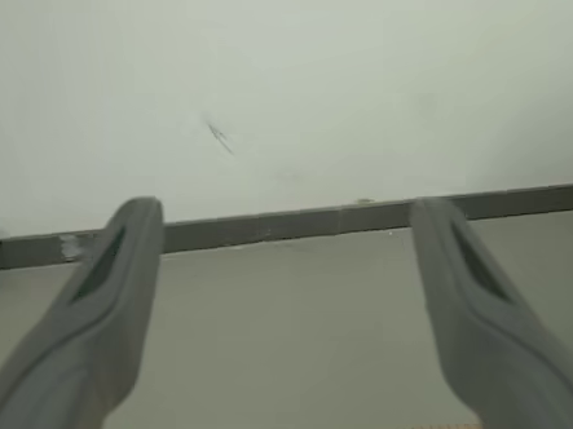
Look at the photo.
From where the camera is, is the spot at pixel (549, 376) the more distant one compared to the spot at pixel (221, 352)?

no

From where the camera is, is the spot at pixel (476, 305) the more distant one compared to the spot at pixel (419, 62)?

no

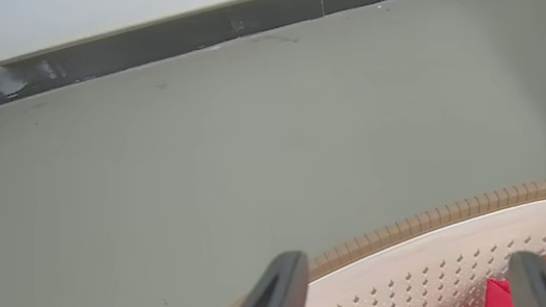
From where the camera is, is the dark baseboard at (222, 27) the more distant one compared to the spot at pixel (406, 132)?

yes

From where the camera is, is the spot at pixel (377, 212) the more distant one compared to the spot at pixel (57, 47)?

no

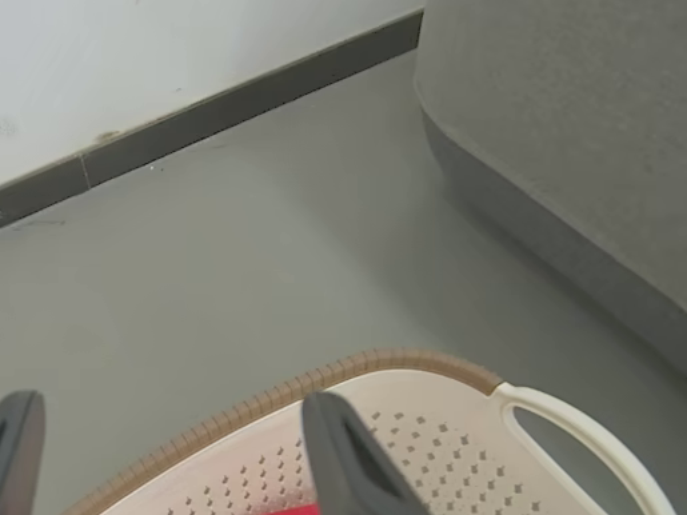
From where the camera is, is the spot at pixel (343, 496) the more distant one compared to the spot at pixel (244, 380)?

no

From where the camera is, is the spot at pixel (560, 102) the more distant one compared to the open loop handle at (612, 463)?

yes

